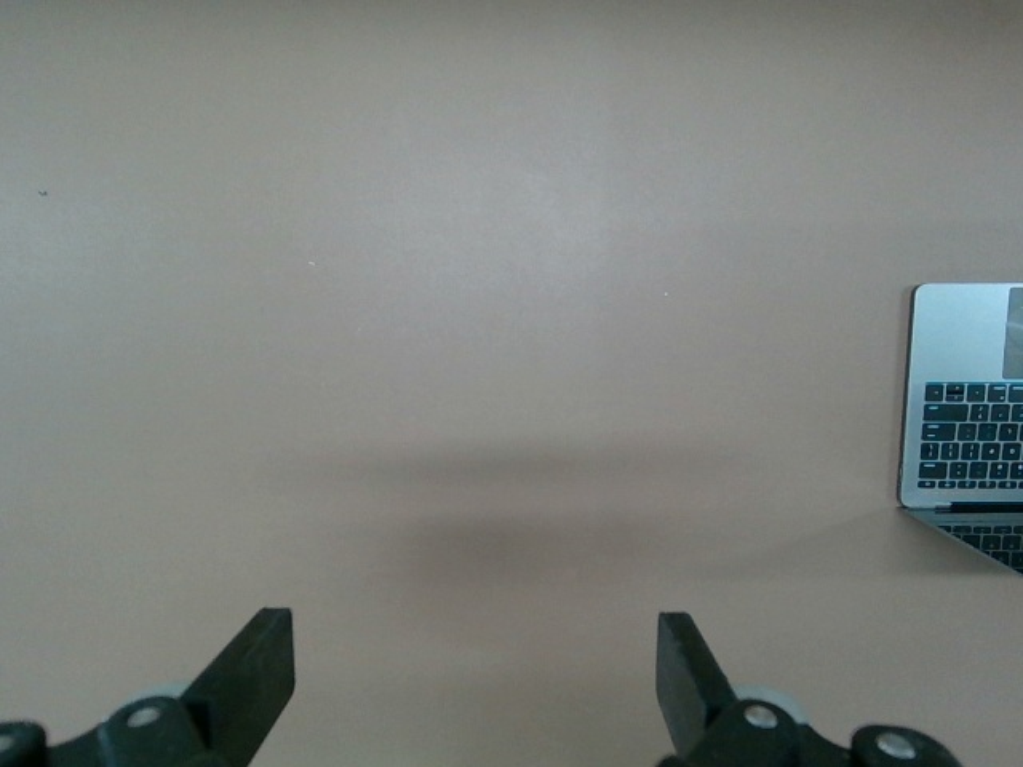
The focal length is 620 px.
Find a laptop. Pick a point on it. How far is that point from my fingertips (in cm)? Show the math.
Where the fingertips would meet: at (477, 624), depth ≈ 16.4 cm
Laptop: at (961, 472), depth ≈ 57.8 cm
Ahead = object depth - fingertip depth = 57.8 - 16.4 = 41.4 cm
Right of the fingertips ≈ 43.0 cm
Down from the fingertips ≈ 1.5 cm
Straight-line distance = √(ahead² + right² + down²) = √(41.4² + 43.0² + 1.5²) = 59.7 cm
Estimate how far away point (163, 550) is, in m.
0.608
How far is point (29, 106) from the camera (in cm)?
56.0
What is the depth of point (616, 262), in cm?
56.7
